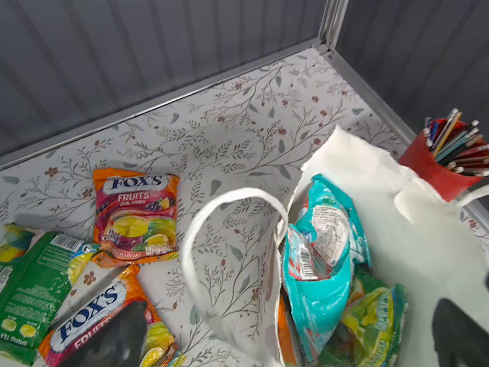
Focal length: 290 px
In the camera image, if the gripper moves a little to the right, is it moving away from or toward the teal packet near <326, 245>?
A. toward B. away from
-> A
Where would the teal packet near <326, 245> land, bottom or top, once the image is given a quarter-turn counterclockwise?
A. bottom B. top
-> B
